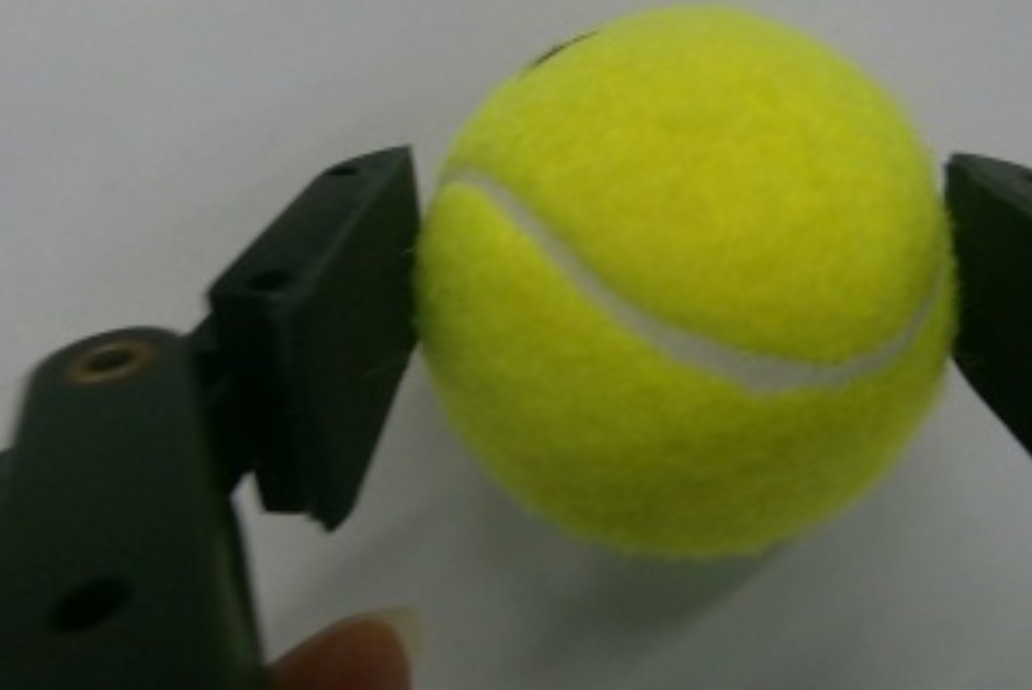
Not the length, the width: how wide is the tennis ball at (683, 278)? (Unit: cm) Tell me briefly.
About 6.5 cm, judging by the image.
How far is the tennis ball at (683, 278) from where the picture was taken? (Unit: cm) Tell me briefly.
The depth is 7.9 cm.
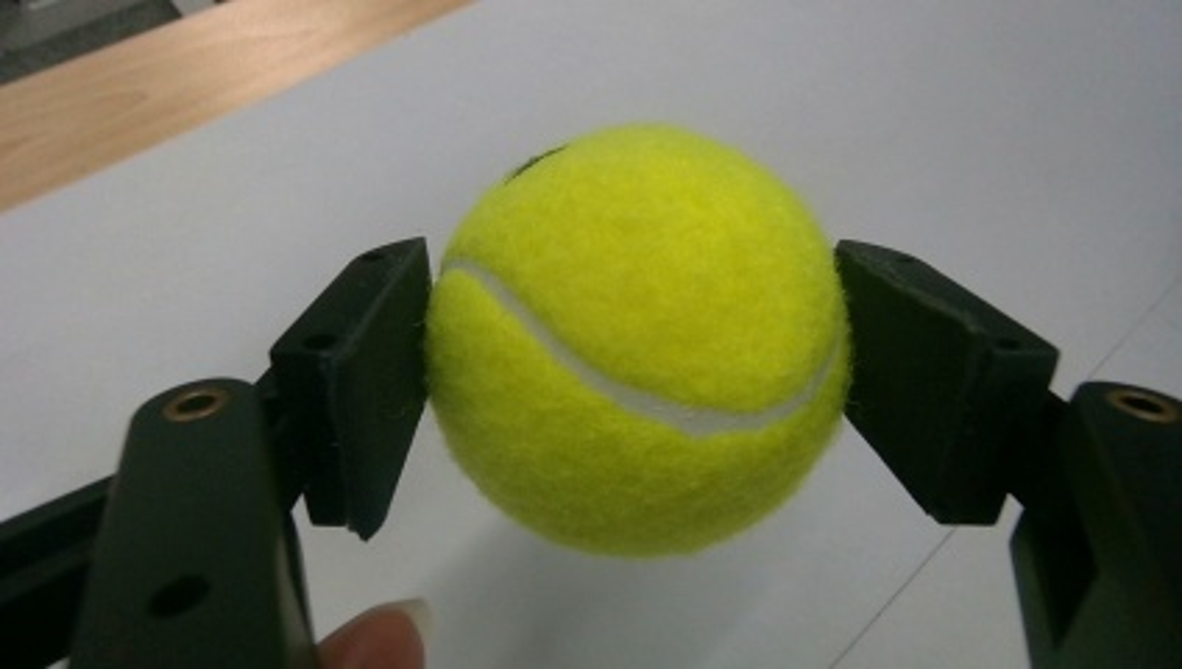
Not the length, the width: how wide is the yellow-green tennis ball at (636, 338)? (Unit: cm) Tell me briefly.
About 6.7 cm, judging by the image.
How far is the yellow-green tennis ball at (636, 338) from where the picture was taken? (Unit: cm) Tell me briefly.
The depth is 8.3 cm.
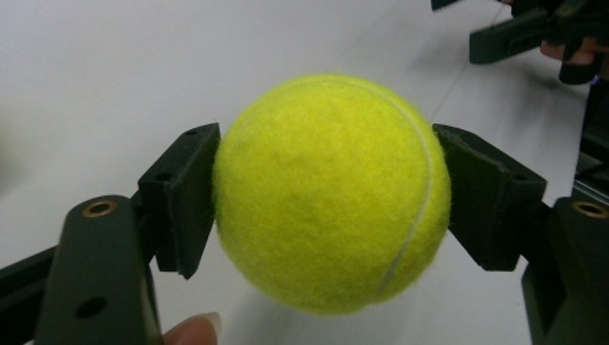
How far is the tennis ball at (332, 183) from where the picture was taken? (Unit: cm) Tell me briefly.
The depth is 7.8 cm.
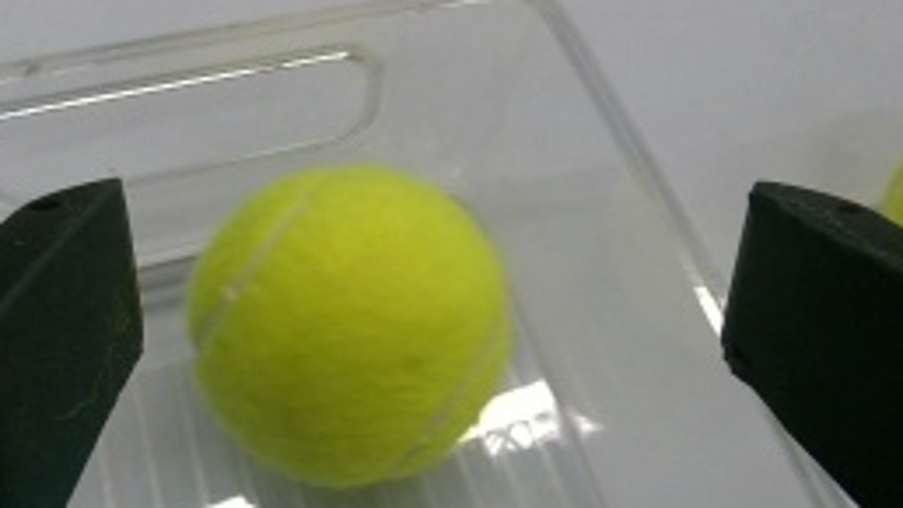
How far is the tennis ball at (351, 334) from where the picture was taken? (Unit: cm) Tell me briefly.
The depth is 13.2 cm.
